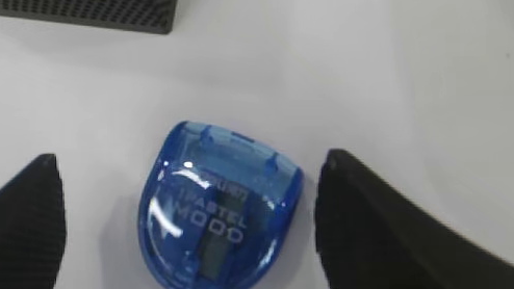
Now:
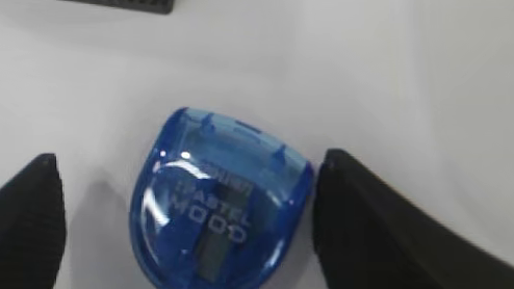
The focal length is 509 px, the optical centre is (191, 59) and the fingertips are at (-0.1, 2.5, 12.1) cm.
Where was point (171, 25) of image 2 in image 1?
[170, 45]
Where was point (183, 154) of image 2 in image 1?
[186, 163]
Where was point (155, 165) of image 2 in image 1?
[159, 175]
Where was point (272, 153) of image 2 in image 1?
[265, 160]
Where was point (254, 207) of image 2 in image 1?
[250, 210]
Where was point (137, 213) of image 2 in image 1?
[144, 219]
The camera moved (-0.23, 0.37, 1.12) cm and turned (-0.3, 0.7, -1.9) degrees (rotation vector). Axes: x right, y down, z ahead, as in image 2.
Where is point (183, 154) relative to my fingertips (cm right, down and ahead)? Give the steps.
Match in image 1: (186, 163)
Lens distortion: small
Without the rotation = (186, 163) rotated by (0.3, -0.7, 1.9) degrees = (176, 160)
Shift in x = 176 - 183 = -7 px, too small to triangulate
Depth by eye ≈ 11.8 cm
Right of the camera = (x - centre x) · depth / focal length = (183 - 191) · 11.8 / 509 = -0.2 cm
Down from the camera = (y - centre y) · depth / focal length = (154 - 59) · 11.8 / 509 = 2.2 cm
From the fingertips = (right, down, depth) - fingertips = (-0.2, 2.2, 11.8) - (-0.1, 2.5, 12.1) = (-0.1, -0.3, -0.3) cm
Would closing now pinch that exact spot? yes
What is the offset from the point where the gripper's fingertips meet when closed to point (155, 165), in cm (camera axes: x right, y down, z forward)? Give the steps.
Match in image 1: (159, 175)
Lens distortion: small
Without the rotation = (159, 175) rotated by (0.3, -0.7, 1.9) degrees = (149, 171)
Shift in x = 149 - 155 = -6 px, too small to triangulate
Depth by eye ≈ 11.8 cm
Right of the camera = (x - centre x) · depth / focal length = (155 - 191) · 11.8 / 509 = -0.8 cm
Down from the camera = (y - centre y) · depth / focal length = (165 - 59) · 11.8 / 509 = 2.5 cm
From the fingertips = (right, down, depth) - fingertips = (-0.8, 2.5, 11.8) - (-0.1, 2.5, 12.1) = (-0.7, 0.0, -0.3) cm
Would closing now pinch that exact spot? yes
